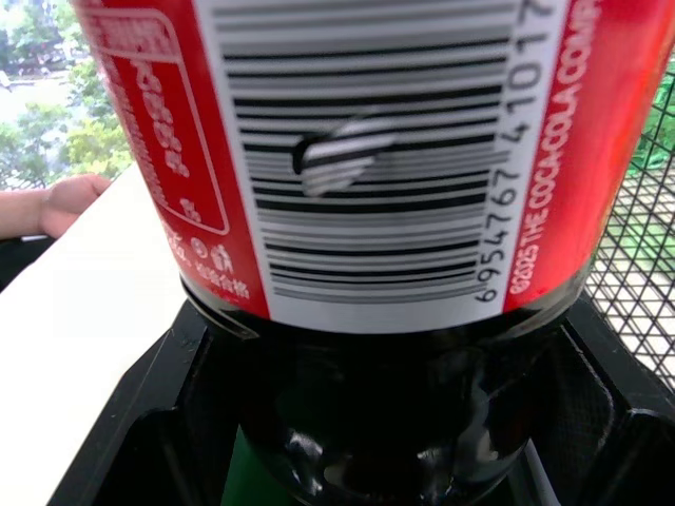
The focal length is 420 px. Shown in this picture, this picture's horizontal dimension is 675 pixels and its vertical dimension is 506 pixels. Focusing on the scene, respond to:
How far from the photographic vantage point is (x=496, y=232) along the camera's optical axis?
0.049 m

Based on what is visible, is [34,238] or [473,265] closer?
[473,265]

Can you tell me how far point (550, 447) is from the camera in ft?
0.226

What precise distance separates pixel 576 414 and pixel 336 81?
60 millimetres

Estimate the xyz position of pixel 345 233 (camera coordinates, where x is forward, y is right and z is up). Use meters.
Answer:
(0.048, 0.001, 0.002)

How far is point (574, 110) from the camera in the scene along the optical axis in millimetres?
43

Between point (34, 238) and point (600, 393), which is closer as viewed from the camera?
point (600, 393)

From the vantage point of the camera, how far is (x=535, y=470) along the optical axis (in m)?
0.072

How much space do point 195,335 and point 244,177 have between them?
0.032 m

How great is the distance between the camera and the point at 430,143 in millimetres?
42

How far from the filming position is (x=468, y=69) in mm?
38

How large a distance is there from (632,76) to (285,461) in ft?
0.237

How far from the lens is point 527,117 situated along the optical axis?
42 mm

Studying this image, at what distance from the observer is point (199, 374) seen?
0.062 metres

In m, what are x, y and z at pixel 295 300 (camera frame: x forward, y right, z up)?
(0.055, -0.006, -0.006)

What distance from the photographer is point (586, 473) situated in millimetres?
61

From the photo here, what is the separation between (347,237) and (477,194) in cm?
1.5

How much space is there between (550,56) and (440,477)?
0.060 metres

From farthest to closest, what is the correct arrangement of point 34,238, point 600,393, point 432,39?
point 34,238, point 600,393, point 432,39

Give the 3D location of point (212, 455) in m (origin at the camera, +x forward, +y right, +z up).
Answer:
(0.067, -0.020, -0.033)

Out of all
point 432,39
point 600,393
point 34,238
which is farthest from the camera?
point 34,238

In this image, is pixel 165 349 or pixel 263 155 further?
pixel 165 349
